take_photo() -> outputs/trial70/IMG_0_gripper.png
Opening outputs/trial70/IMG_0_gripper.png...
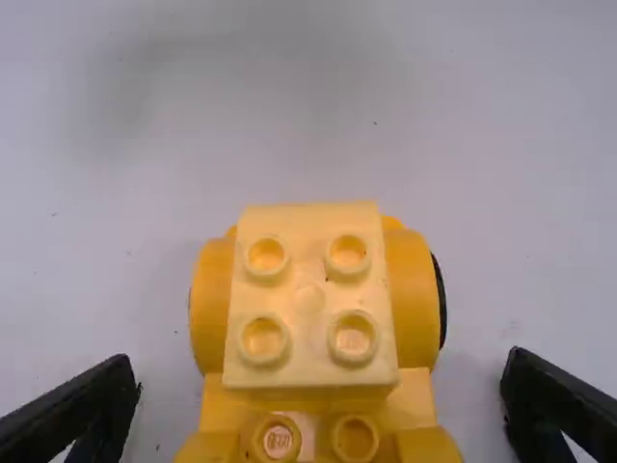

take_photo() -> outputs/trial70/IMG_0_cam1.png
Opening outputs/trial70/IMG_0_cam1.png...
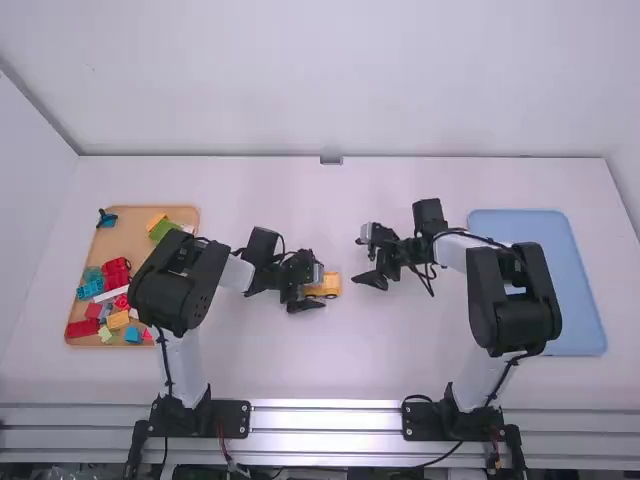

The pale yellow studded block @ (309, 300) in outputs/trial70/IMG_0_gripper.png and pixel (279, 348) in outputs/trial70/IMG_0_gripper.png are 1.1 centimetres apart.
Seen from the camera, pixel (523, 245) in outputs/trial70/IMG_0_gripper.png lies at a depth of 12.2 centimetres.
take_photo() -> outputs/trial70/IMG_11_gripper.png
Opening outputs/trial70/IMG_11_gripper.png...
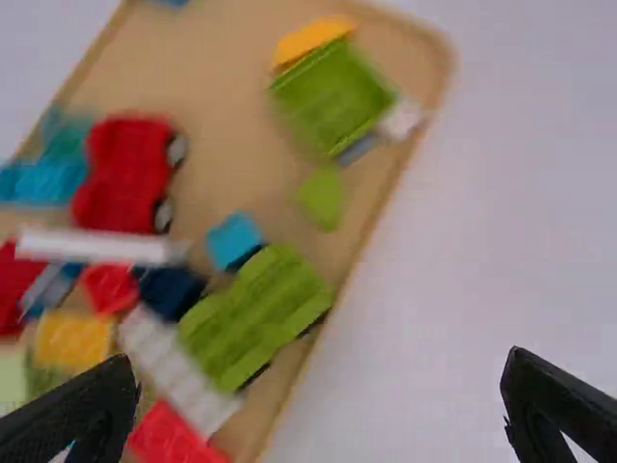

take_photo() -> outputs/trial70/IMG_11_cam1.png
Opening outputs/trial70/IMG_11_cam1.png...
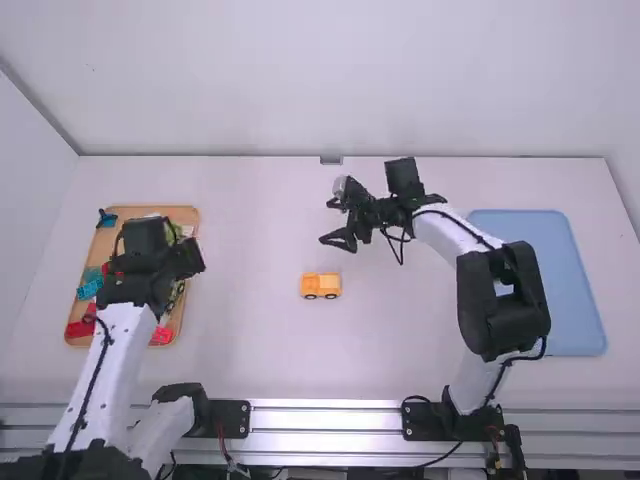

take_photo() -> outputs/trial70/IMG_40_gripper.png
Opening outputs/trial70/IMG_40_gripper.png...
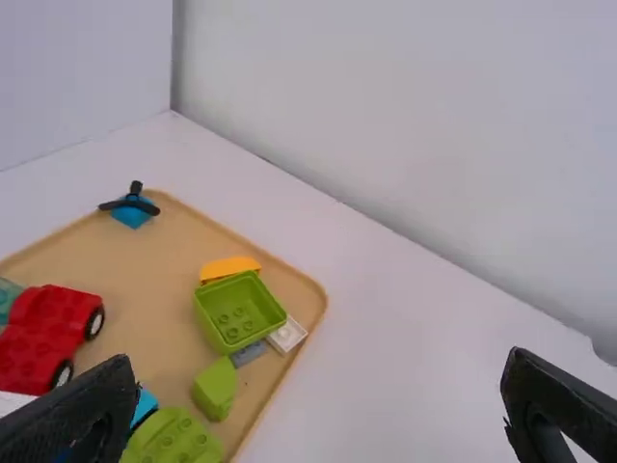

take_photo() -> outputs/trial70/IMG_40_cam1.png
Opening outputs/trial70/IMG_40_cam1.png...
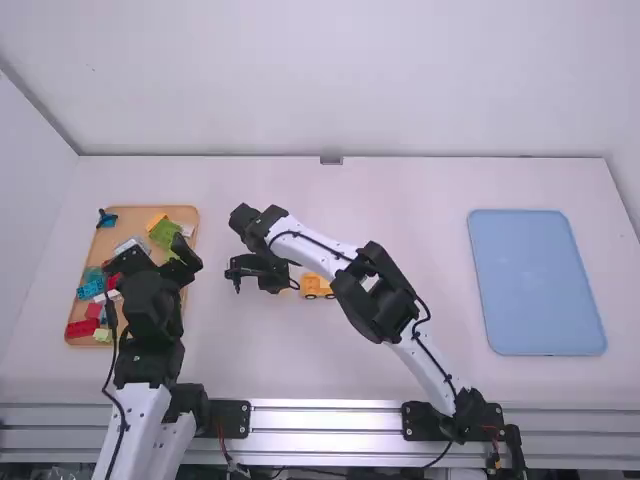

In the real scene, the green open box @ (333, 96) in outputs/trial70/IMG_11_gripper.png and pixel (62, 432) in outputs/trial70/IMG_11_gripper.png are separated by 24.1 centimetres, point to point.
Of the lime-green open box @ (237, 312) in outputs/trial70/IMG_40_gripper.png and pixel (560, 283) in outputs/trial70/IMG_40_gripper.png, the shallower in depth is the lime-green open box @ (237, 312) in outputs/trial70/IMG_40_gripper.png.
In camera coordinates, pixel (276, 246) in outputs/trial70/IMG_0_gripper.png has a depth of 8.0 centimetres.
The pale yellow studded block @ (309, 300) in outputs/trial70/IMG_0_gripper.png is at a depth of 7.5 centimetres.
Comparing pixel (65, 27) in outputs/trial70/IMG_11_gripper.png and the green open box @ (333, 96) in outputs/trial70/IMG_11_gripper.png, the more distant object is pixel (65, 27) in outputs/trial70/IMG_11_gripper.png.
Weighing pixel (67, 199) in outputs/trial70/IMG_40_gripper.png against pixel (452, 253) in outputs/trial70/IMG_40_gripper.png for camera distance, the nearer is pixel (67, 199) in outputs/trial70/IMG_40_gripper.png.
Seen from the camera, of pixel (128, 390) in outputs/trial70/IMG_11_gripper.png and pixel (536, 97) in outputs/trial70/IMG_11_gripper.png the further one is pixel (536, 97) in outputs/trial70/IMG_11_gripper.png.
